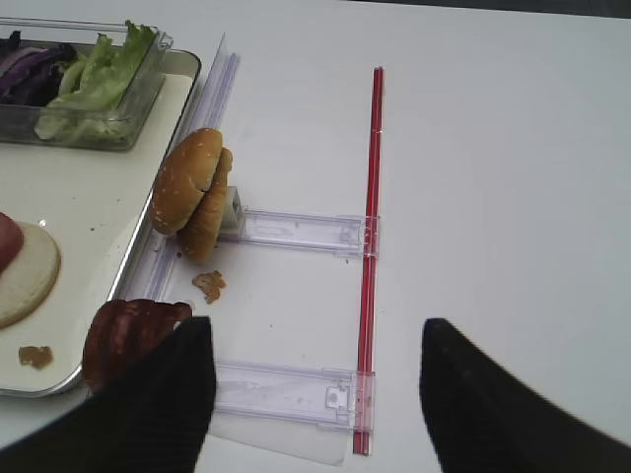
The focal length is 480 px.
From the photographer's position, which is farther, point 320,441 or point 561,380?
point 561,380

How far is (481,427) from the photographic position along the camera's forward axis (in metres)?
0.081

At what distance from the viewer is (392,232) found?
40.5cm

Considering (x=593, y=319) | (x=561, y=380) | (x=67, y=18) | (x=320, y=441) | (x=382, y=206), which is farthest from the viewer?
(x=67, y=18)

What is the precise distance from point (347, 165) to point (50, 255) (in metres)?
0.258

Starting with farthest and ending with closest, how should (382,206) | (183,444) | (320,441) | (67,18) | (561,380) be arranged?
(67,18), (382,206), (561,380), (320,441), (183,444)

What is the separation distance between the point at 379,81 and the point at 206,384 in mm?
459

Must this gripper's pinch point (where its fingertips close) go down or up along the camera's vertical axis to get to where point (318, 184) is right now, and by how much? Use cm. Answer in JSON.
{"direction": "up", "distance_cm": 6.6}

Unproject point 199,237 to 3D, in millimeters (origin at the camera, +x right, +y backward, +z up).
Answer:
(-84, -342, -12)

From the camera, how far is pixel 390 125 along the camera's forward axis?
18.92 inches

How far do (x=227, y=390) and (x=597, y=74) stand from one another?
500mm

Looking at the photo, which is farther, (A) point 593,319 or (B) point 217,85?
(B) point 217,85

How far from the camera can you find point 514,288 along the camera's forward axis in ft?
1.232

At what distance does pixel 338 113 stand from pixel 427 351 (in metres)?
0.403

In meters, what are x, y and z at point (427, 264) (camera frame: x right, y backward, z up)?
(0.088, -0.387, -0.034)

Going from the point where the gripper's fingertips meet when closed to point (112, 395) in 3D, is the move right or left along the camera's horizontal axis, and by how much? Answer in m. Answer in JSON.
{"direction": "left", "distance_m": 0.035}

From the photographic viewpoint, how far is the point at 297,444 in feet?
1.013

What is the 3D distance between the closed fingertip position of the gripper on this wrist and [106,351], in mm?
209

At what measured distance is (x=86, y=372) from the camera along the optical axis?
279 mm

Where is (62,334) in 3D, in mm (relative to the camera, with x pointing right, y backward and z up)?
(-183, -347, -81)

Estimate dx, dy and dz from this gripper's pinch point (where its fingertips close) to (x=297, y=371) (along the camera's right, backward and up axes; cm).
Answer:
(-1.4, -21.6, -7.1)

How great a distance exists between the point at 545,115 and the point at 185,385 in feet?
1.604

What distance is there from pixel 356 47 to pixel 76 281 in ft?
1.257

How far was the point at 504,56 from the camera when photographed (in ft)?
1.795

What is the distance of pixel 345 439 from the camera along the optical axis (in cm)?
31.1

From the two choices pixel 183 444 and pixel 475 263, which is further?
pixel 475 263

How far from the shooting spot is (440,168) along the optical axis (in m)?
0.447
